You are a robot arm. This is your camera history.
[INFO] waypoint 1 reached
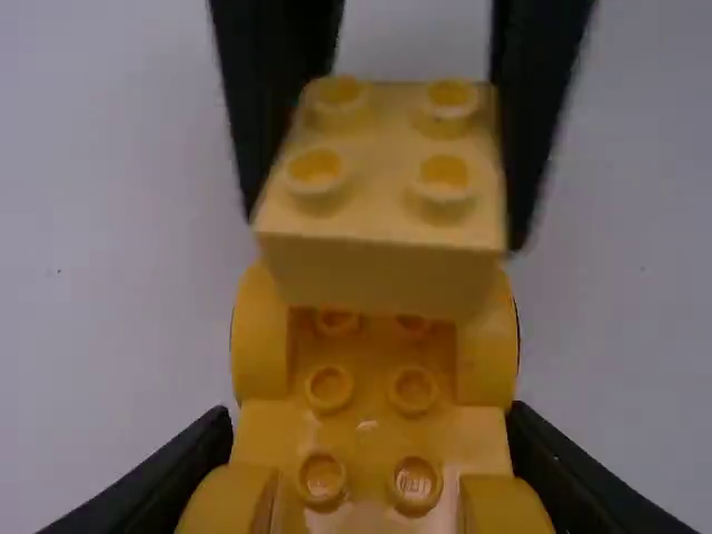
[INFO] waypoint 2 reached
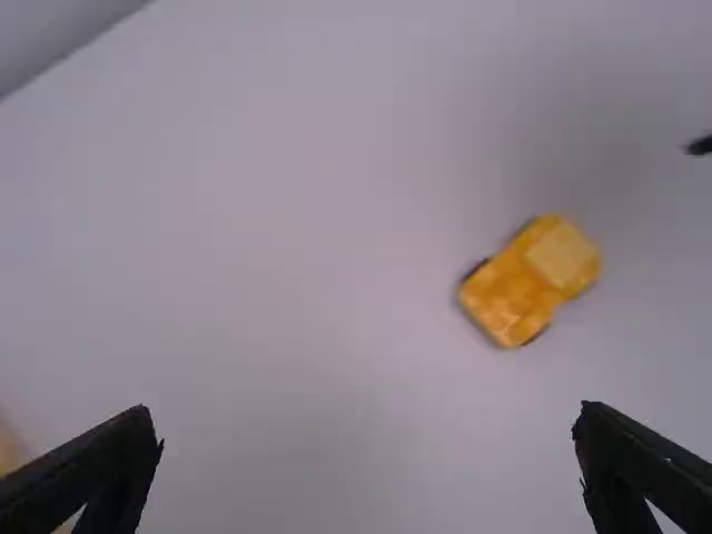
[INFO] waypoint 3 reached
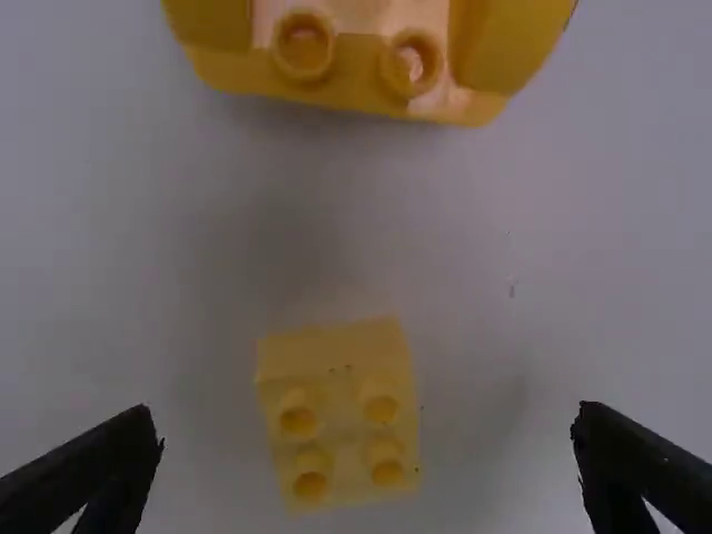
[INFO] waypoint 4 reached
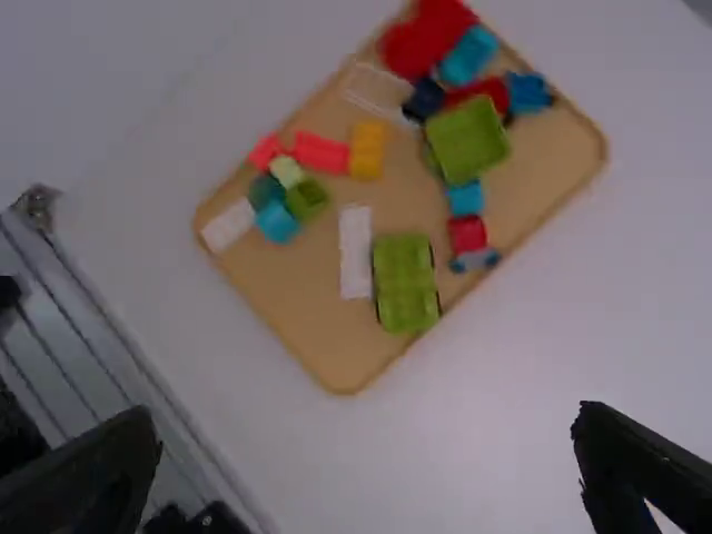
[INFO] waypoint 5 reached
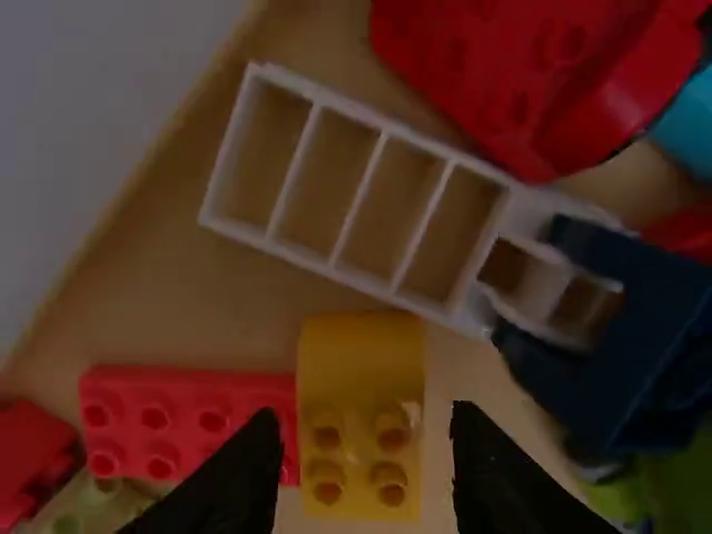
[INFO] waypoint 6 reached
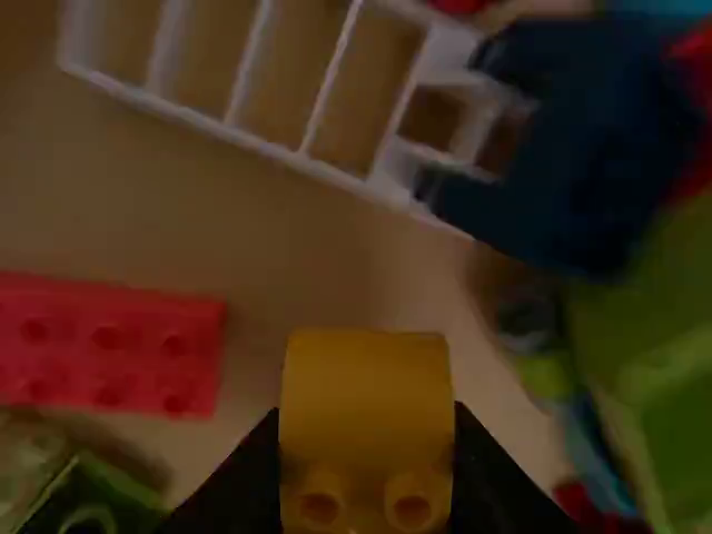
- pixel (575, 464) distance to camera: 0.14 m
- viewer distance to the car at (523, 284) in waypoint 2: 0.29 m
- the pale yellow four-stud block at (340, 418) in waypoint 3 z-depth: 0.09 m
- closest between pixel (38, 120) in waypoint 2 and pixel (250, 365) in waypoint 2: pixel (250, 365) in waypoint 2
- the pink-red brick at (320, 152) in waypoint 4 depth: 0.46 m
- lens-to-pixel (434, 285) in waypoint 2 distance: 0.32 m
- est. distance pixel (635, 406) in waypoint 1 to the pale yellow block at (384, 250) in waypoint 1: 0.08 m
